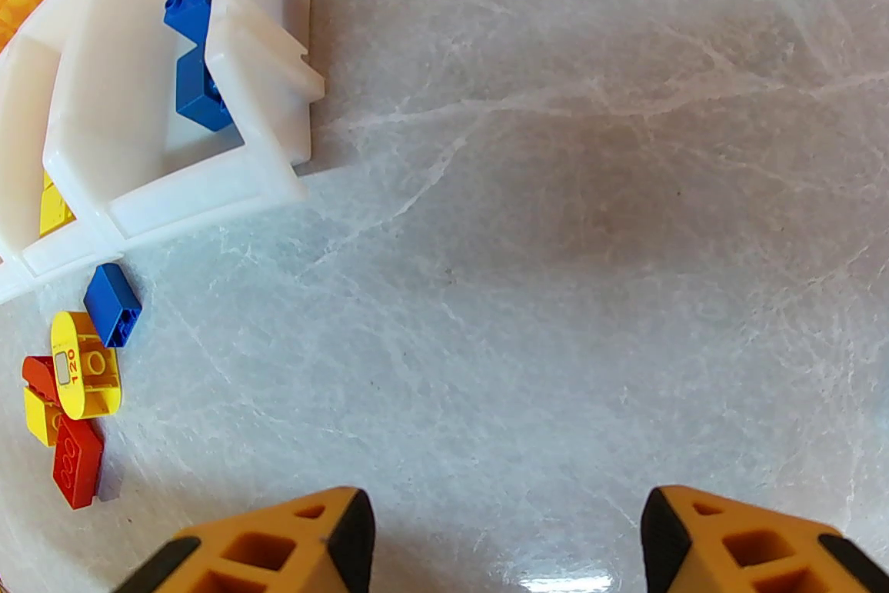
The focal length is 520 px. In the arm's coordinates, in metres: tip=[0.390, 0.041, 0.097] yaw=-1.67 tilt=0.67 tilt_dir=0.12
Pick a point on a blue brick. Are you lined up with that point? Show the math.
Blue brick: at (111, 304)
Spot straight below the gripper: (544, 419)
Error right in the picture ≈ -0.227 m
Error up in the picture ≈ 0.037 m
Picture right, in the arm's axes = (cos(yaw), sin(yaw)) = (cos(-1.67), sin(-1.67)) = (-0.099, -0.995)
Picture up, in the arm's axes = (-sin(yaw), cos(yaw)) = (0.995, -0.099)
Move = error right × picture right + error up × picture up = -0.227 × (-0.099, -0.995) + 0.037 × (0.995, -0.099) = (0.059, 0.222) m
Goal = tip + move = (0.390, 0.041) + (0.059, 0.222) = (0.449, 0.263) m
Distance to move = √(0.059² + 0.222²) = 0.230 m
Lined up (within 0.02 m)? 0.230 ≥ 0.02, so no
